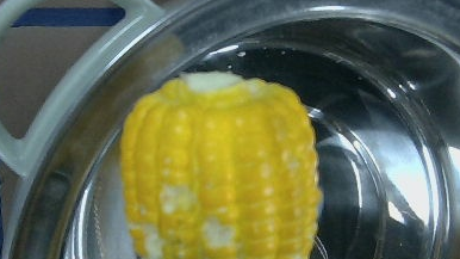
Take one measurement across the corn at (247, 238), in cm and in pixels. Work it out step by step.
Real size: about 4.6 cm
Endpoints: (136, 249), (315, 232)
Size in pixels = sqrt((315 - 136)^2 + (249 - 232)^2) = 180 px
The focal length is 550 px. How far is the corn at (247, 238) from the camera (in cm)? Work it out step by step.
Distance = focal length * real size / size in pixels = 550 * 4.6 / 180 = 14.1 cm
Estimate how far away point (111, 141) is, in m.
0.183
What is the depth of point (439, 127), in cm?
26.8
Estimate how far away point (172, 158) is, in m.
0.133
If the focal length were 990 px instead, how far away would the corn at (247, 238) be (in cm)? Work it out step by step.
Distance = focal length * real size / size in pixels = 990 * 4.6 / 180 = 25.3 cm
